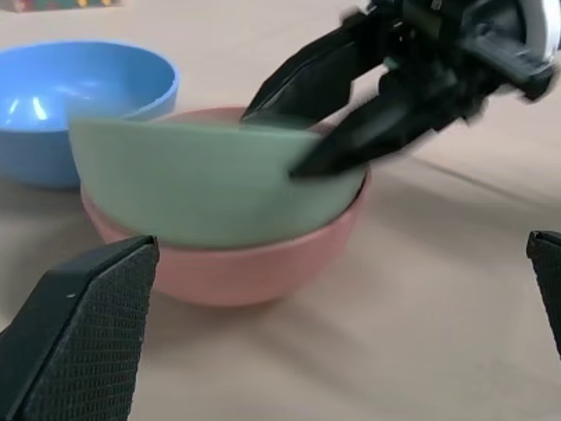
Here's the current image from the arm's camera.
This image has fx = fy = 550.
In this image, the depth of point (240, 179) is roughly 19.9 cm.
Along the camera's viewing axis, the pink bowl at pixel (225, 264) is 22.0 cm out.
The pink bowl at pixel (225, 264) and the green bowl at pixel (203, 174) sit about 4.2 cm from each other.
